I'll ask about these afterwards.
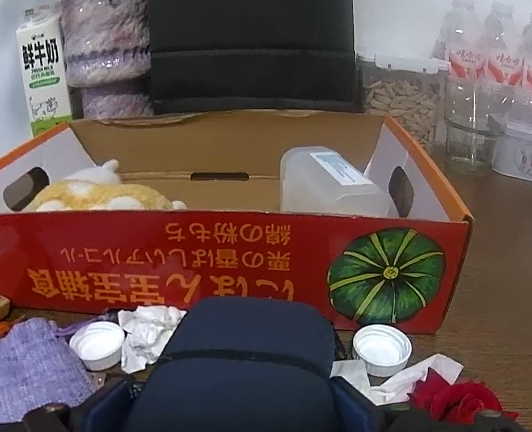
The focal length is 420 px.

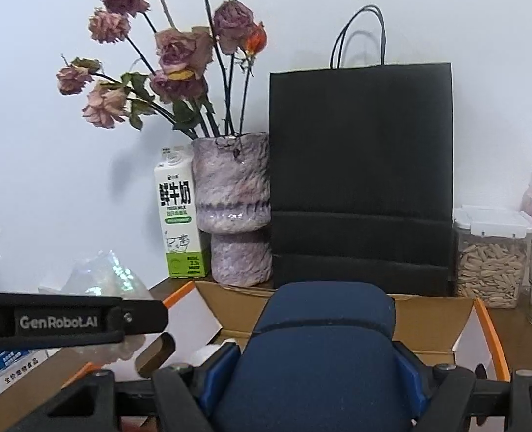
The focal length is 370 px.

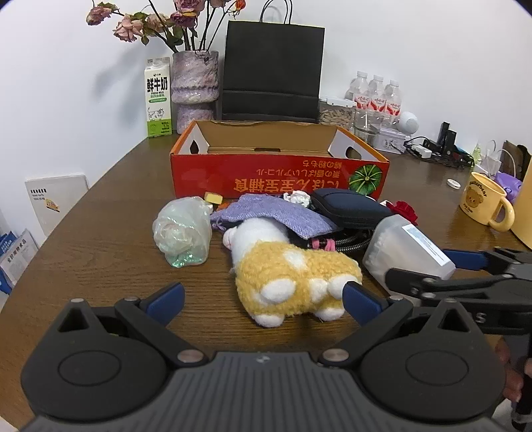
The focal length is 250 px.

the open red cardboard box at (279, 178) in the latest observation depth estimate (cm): 35.0
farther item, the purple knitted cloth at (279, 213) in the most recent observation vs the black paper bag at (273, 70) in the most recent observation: black paper bag
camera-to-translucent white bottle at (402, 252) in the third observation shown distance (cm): 20.2
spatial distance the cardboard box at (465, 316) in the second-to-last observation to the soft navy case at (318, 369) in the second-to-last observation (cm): 30.2
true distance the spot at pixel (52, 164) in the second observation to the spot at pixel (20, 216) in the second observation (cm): 32.3
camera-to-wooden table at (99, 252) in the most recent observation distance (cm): 25.0
